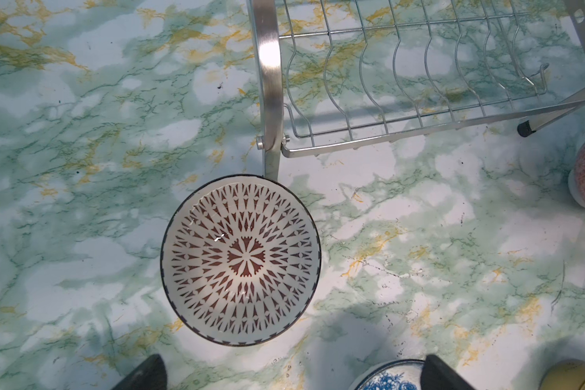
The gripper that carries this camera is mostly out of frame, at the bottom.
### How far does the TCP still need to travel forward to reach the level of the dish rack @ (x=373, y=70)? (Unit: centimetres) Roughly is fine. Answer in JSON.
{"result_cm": 28}

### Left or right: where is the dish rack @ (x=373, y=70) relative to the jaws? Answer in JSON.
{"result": "right"}

